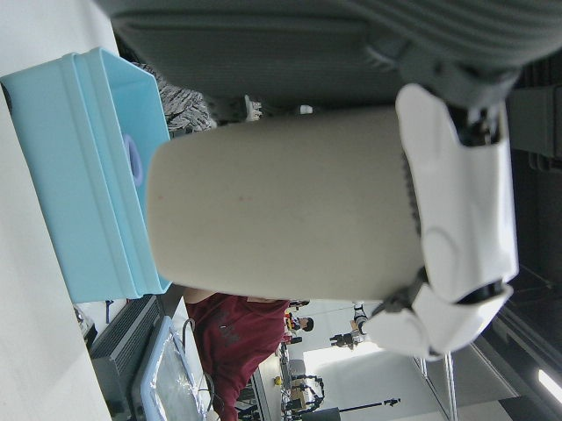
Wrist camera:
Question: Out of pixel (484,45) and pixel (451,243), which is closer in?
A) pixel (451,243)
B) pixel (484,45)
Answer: B

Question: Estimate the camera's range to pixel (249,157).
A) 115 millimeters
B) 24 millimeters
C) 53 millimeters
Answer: A

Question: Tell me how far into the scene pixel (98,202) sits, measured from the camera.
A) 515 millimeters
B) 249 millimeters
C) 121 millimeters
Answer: A

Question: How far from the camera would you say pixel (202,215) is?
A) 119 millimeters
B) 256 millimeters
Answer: A

